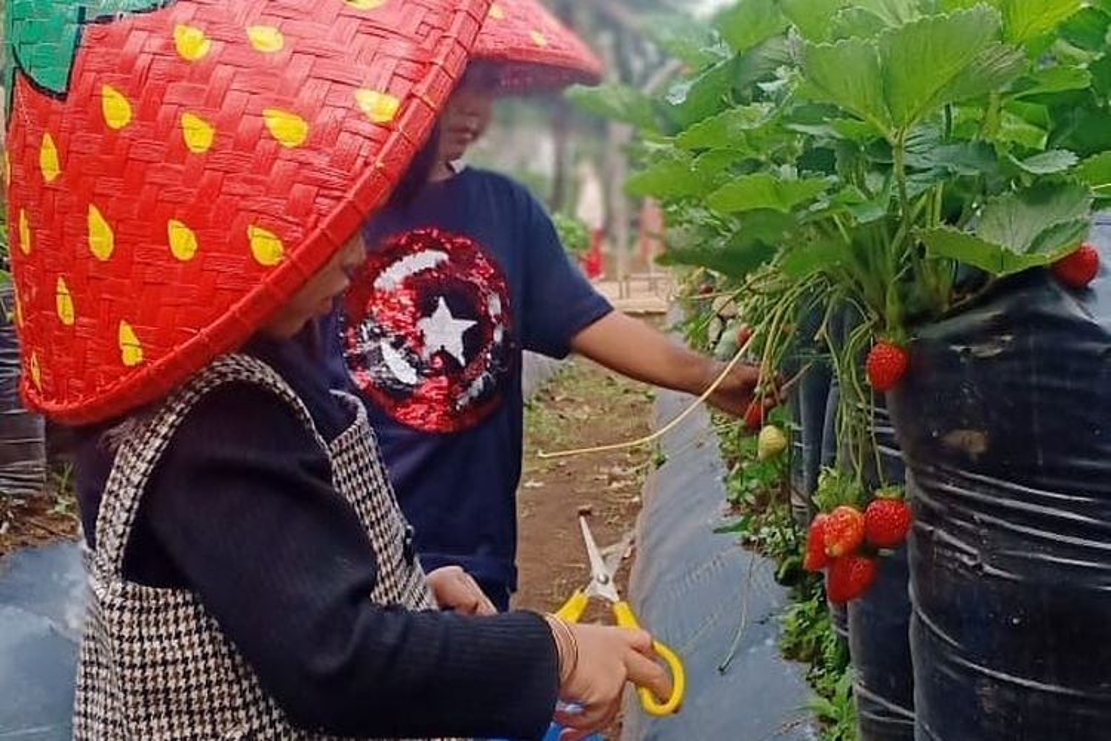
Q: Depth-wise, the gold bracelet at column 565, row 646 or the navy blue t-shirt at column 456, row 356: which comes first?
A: It looks like the gold bracelet is nearer.
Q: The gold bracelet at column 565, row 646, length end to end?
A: Looks like 0.044m.
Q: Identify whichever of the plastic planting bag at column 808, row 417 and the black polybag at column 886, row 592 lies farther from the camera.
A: The plastic planting bag is deeper.
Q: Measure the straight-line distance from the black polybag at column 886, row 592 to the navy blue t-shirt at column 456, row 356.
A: My estimate is 0.479m.
